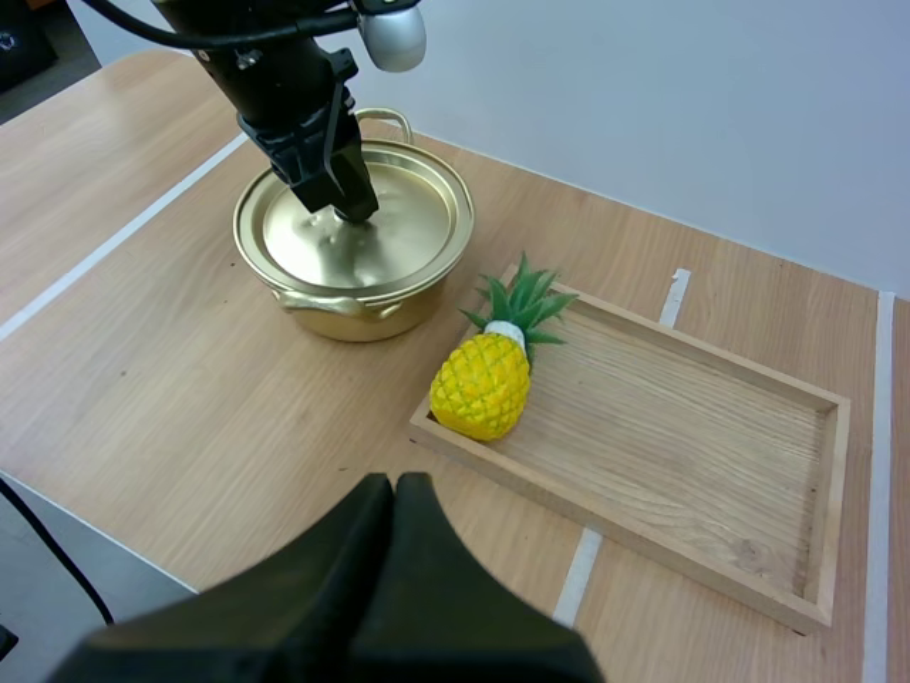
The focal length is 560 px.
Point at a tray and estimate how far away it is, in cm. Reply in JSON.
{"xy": [693, 454], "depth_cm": 36.9}
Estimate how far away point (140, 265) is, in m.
0.457
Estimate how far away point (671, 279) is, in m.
0.471
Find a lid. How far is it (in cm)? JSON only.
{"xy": [390, 256], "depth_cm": 37.3}
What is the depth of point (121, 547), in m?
0.329
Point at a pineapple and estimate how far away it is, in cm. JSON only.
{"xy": [478, 392], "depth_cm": 32.5}
